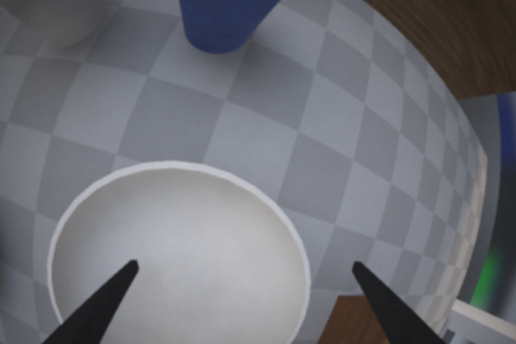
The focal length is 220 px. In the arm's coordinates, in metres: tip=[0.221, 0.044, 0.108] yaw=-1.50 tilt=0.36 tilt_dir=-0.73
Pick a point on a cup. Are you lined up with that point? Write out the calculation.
Cup: pixel (225, 13)
Spot straight below the gripper: (229, 245)
Offset right in the picture ≈ -0.012 m
Offset up in the picture ≈ 0.122 m
Picture right, in the arm's axes = (cos(yaw), sin(yaw)) = (cos(-1.50), sin(-1.50)) = (0.071, -0.997)
Picture up, in the arm's axes = (-sin(yaw), cos(yaw)) = (0.997, 0.071)
Move = offset right * picture right + offset up * picture up = -0.012 * (0.071, -0.997) + 0.122 * (0.997, 0.071) = (0.121, 0.021) m
Target = tip + move = (0.221, 0.044) + (0.121, 0.021) = (0.342, 0.065) m
Length of the move = sqrt(0.121^2 + 0.021^2) = 0.123 m
Lined up (within 0.02 m)? 0.123 >= 0.02, so no
